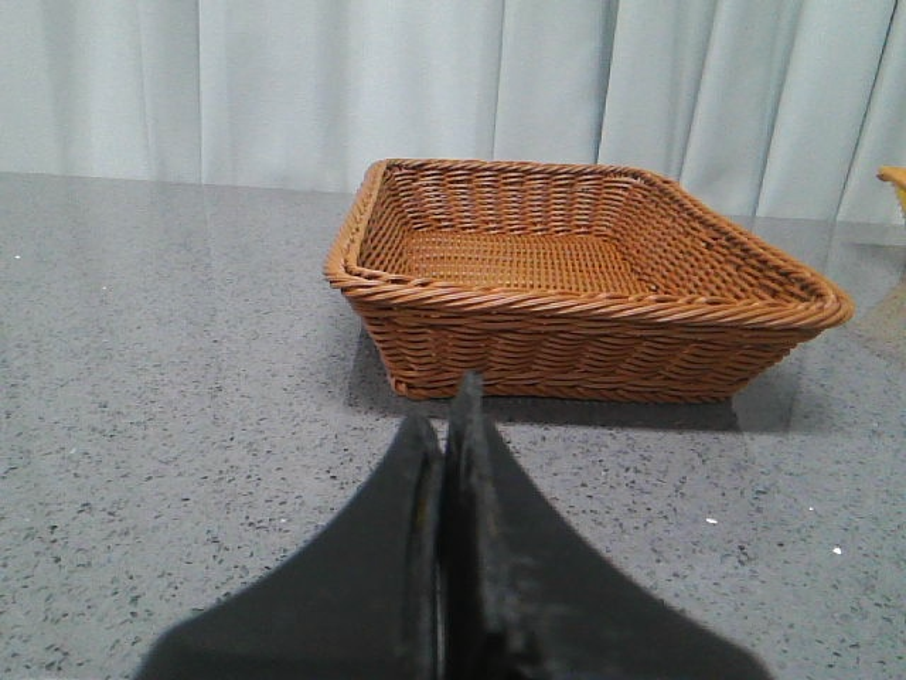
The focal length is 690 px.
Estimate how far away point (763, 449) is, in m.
0.314
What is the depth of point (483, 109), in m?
0.736
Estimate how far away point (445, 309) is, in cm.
28.5
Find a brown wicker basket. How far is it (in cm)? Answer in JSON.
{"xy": [581, 303], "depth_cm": 28.8}
